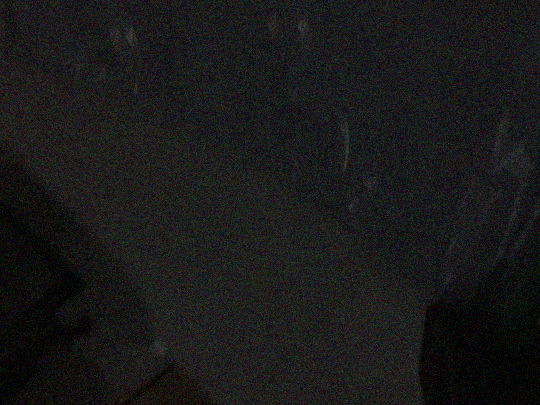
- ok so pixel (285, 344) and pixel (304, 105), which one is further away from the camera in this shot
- Pixel (285, 344)
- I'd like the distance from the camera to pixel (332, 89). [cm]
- Approx. 19.2 cm
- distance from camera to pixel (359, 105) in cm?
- Approx. 19.1 cm
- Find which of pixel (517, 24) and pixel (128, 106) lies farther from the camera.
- Pixel (128, 106)
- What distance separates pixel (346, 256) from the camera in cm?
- Approx. 22.3 cm
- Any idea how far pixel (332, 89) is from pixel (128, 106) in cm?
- Approx. 8.8 cm
